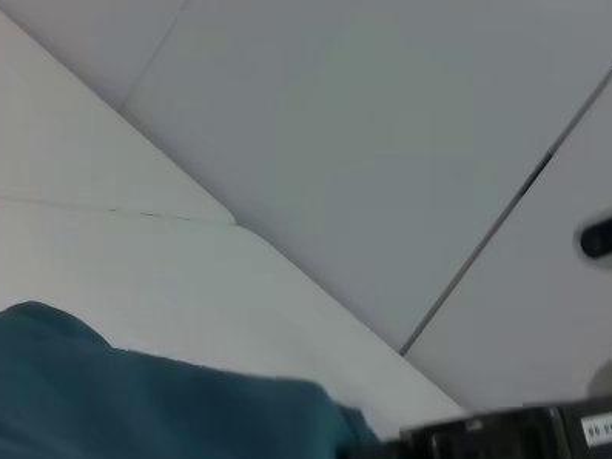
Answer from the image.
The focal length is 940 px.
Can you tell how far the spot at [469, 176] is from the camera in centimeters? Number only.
81.0
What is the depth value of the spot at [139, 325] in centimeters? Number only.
53.2
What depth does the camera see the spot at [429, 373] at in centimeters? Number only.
81.2
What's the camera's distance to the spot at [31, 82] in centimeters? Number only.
83.3
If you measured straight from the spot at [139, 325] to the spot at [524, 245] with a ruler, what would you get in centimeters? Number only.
38.0
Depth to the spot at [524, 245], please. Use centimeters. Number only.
79.1
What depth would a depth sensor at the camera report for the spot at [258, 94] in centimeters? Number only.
88.9
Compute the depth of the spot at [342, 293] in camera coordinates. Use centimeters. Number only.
84.5
